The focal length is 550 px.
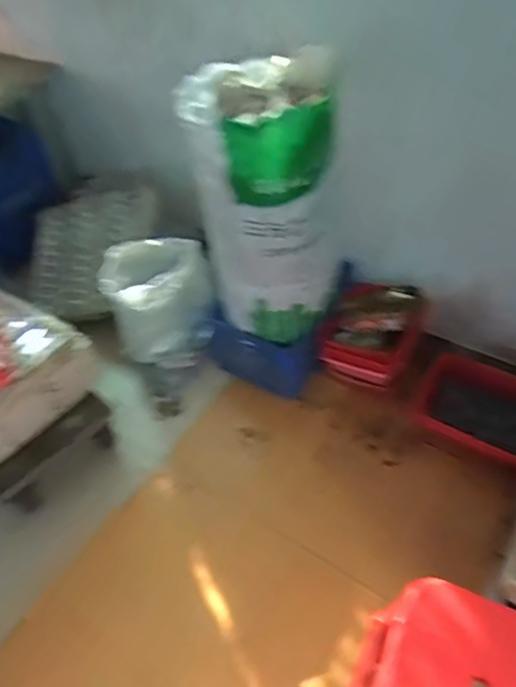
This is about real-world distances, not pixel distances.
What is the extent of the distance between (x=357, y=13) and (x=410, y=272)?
0.899 m

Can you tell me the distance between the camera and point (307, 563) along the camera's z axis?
4.995 ft

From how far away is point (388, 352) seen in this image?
1807mm

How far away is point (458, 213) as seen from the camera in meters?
1.419

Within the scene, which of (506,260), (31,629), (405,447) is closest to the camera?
(31,629)

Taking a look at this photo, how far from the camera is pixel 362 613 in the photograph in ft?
4.726

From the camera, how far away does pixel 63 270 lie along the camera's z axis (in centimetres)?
223.1

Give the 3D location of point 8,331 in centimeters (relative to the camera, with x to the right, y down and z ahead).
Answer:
(-73.0, -3.4, 160.9)

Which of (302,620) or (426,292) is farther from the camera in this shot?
(426,292)

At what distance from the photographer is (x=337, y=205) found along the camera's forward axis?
1.648m

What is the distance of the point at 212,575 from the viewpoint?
59.36 inches

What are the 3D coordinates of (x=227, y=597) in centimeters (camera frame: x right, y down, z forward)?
(-8.2, 67.9, 147.0)

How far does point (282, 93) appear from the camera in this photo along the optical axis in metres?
1.361

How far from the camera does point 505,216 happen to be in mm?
1347

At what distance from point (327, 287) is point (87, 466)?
94.2 cm

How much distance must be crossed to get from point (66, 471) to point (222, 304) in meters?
0.718

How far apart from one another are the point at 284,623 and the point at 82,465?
30.67 inches

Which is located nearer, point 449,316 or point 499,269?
point 499,269

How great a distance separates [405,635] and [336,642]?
0.506 meters

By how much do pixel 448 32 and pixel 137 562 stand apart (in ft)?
4.621

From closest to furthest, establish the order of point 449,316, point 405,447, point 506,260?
1. point 506,260
2. point 405,447
3. point 449,316

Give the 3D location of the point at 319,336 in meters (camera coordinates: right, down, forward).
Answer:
(0.195, -0.021, 1.747)

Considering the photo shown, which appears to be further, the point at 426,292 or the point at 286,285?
the point at 426,292
